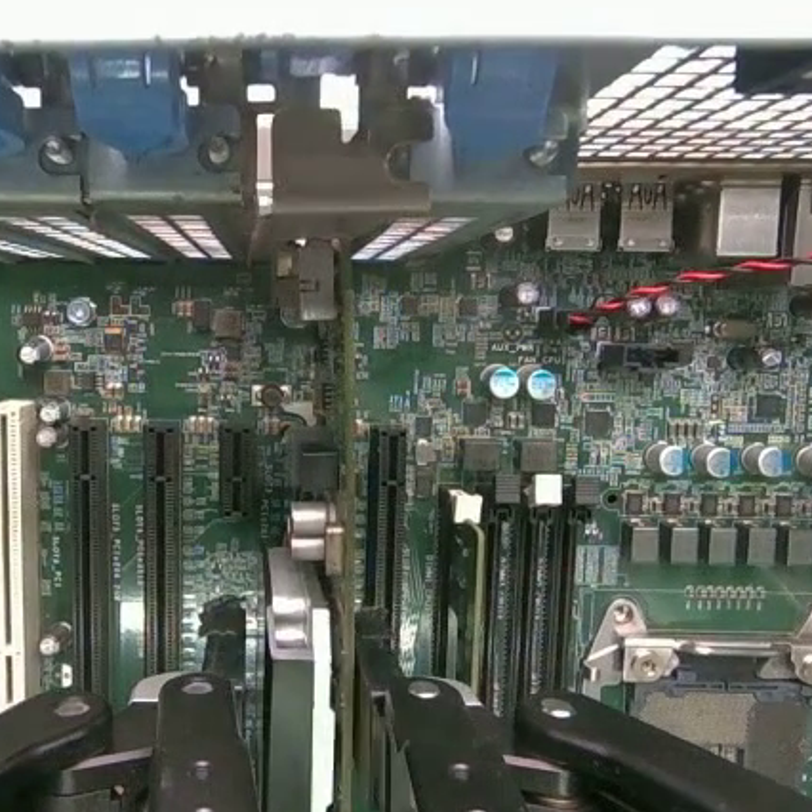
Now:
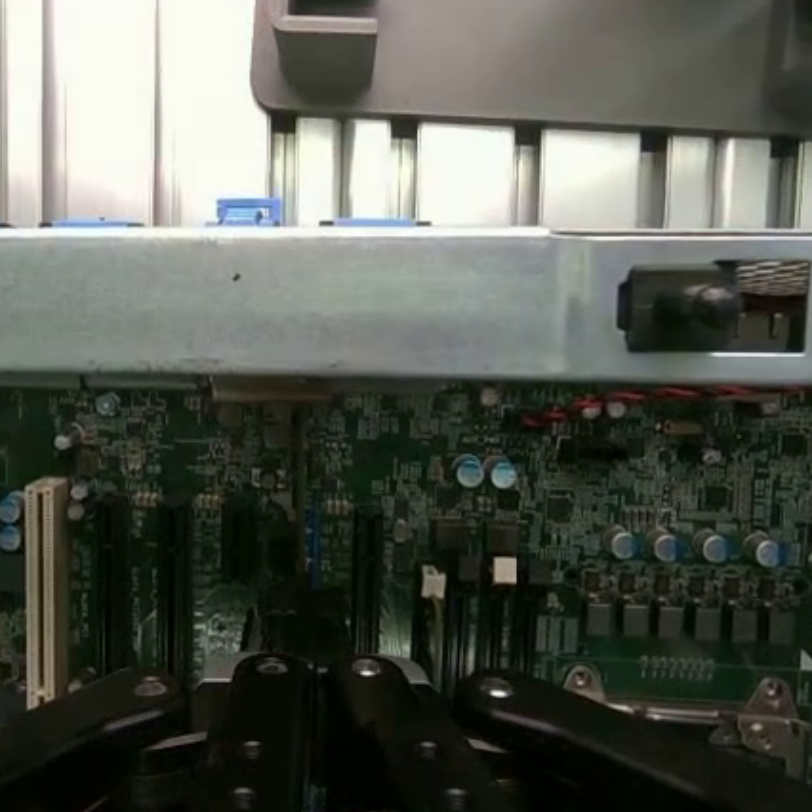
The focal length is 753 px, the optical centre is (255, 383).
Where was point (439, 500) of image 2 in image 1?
[466, 416]
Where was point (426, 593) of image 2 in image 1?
[459, 518]
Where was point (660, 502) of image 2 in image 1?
[708, 414]
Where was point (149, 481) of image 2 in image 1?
[132, 402]
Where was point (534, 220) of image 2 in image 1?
hidden
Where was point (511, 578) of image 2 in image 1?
[555, 498]
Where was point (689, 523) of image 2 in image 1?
[738, 436]
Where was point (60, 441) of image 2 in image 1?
[25, 353]
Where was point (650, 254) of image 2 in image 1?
moved
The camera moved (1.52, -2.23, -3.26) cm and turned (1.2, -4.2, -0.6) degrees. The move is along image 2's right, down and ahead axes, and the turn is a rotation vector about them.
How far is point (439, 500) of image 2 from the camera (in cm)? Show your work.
Same point in image 1: (466, 416)
Lens distortion: small
With the camera's turn undone = (466, 416) rotated by (-1.2, 4.2, 0.6) degrees = (527, 435)
Shift in x = 527 - 439 = 88 px
Pixels from centre = 527 - 255 = 272 px
Depth = (focal length * move right - pixels from centre * move ahead) / shift = (753 * 1.52 - 272 * (-3.26)) / 88 = (1144.56 - (-886.72)) / 88 = 2031.28 / 88 = 23.1 cm
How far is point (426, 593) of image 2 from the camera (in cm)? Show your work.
Same point in image 1: (459, 518)
Lens distortion: small
With the camera's turn undone = (459, 518) rotated by (-1.2, 4.2, 0.6) degrees = (519, 540)
Shift in x = 519 - 426 = 93 px
Pixels from centre = 519 - 255 = 264 px
Depth = (focal length * move right - pixels from centre * move ahead) / shift = (753 * 1.52 - 264 * (-3.26)) / 93 = (1144.56 - (-860.64)) / 93 = 2005.2 / 93 = 21.6 cm
